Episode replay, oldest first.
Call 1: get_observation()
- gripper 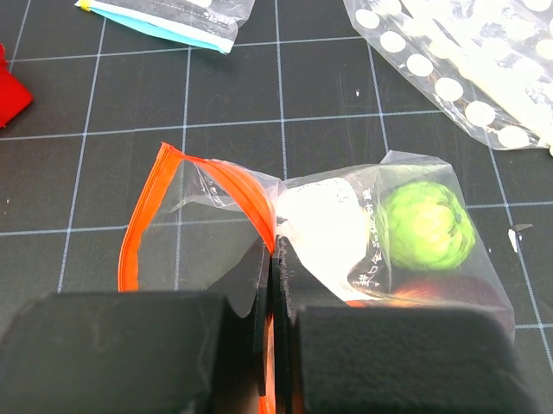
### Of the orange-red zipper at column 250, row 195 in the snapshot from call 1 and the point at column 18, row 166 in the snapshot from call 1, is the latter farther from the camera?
yes

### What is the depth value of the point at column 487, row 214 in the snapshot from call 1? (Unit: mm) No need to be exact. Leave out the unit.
316

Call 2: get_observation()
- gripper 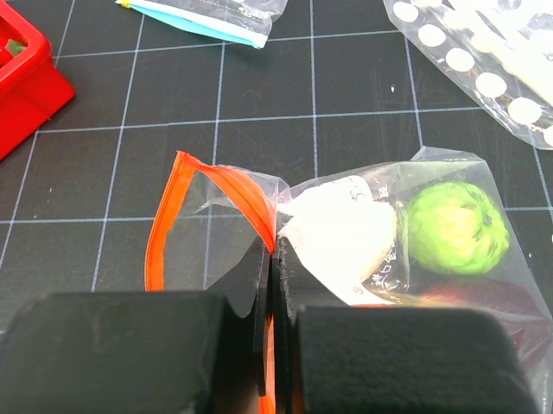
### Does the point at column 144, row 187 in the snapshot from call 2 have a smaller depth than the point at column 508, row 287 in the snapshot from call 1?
no

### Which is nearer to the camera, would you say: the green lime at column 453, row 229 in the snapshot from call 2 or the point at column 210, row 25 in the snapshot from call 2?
green lime at column 453, row 229 in the snapshot from call 2

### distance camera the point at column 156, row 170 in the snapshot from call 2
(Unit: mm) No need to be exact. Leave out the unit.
352

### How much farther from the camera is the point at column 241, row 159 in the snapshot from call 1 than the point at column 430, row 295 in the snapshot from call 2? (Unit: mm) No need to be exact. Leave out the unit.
65

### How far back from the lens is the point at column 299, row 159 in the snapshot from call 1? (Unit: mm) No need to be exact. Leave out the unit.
342

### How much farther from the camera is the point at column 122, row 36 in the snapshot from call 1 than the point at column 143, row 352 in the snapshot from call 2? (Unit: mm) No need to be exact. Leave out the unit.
374

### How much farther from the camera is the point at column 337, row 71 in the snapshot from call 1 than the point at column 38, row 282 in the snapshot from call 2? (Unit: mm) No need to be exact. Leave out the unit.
52

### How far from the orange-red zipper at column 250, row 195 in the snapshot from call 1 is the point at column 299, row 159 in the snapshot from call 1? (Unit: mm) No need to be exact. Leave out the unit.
217

